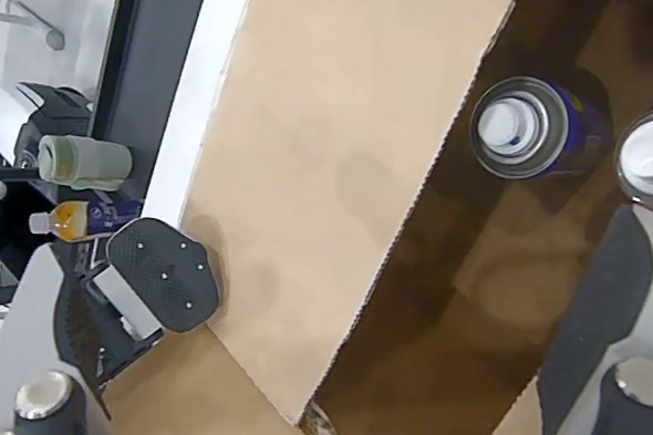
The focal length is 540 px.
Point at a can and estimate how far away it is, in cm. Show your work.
Location: (530, 126)
Edges: (540, 79), (540, 176)
Span in the image = 176 − 79 = 97 px
Real span ≈ 4.1 cm
Depth = focal length × real span ÷ span in the image = 540 × 4.1 ÷ 97 = 22.8 cm
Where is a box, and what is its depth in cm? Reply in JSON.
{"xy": [348, 51], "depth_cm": 21.1}
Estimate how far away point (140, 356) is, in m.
0.270
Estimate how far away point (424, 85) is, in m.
0.193
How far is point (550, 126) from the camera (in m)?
0.221
